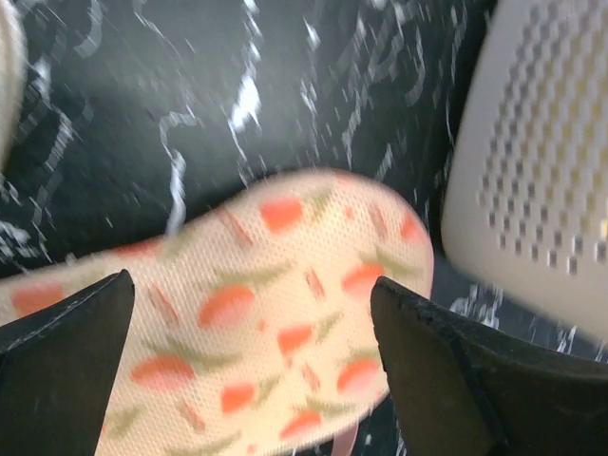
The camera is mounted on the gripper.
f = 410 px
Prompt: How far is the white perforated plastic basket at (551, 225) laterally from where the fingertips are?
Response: right by 15 centimetres

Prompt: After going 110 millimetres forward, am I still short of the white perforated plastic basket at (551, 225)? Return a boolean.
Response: false

